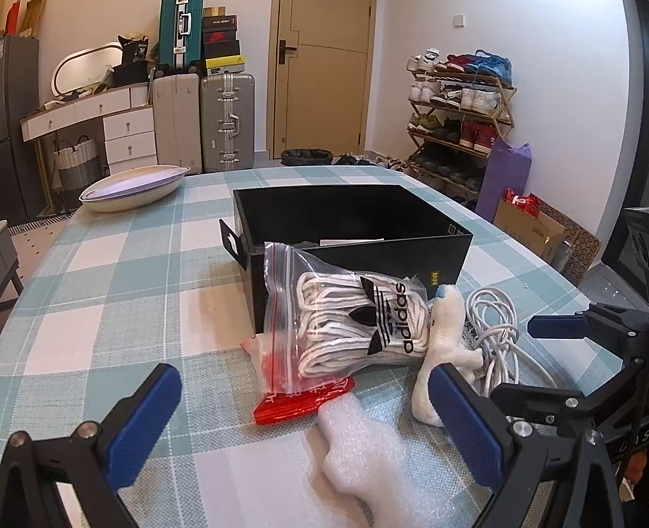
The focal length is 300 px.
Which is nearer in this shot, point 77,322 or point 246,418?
point 246,418

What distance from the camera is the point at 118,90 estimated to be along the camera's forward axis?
1.246m

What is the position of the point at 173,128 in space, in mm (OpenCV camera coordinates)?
(-933, -870, 1551)

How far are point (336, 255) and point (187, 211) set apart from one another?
0.969 ft

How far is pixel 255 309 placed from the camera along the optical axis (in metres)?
0.184

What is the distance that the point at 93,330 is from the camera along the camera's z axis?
18.3 cm

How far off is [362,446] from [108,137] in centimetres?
206.7

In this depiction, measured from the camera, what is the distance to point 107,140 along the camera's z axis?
138.0cm

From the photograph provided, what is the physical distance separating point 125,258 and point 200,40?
1882 millimetres

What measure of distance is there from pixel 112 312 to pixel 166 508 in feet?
0.571

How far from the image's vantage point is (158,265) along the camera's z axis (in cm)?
27.0

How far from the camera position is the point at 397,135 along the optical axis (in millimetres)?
2278

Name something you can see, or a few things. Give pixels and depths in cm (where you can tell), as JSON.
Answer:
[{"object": "black box", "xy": [355, 229], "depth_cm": 32.0}, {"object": "shallow bowl", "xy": [135, 185]}, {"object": "checked worktop", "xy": [115, 296], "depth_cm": 22.2}]

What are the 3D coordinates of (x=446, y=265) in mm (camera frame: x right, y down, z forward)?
(100, 1, 227)

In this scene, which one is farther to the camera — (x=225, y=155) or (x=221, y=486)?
(x=225, y=155)

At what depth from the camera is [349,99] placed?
7.819ft

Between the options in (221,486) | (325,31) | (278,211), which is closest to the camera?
(221,486)

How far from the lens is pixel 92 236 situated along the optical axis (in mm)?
311
